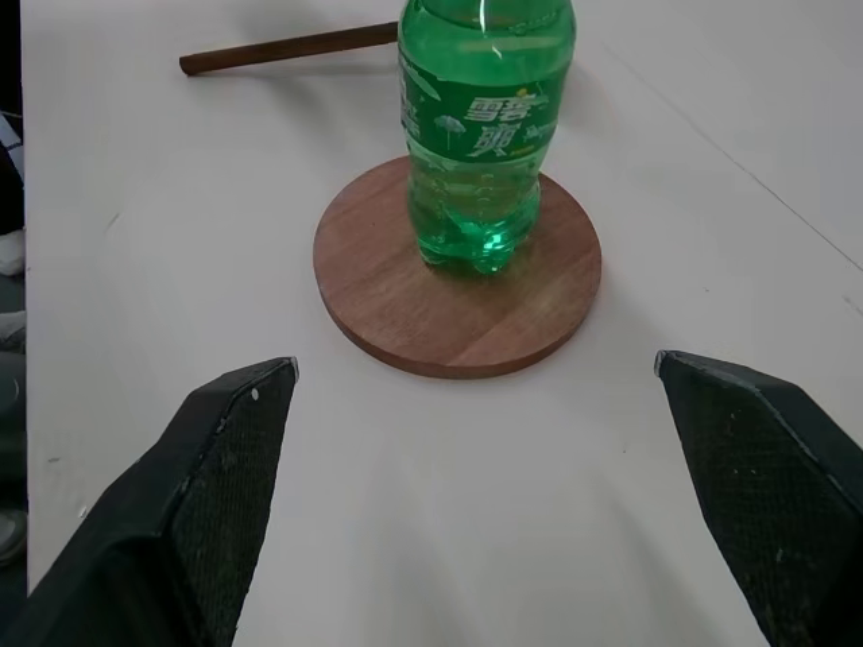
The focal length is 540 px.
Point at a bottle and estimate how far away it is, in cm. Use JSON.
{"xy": [483, 64], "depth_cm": 16.6}
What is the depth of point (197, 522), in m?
0.062
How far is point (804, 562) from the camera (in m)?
0.064
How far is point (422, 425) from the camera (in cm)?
22.3
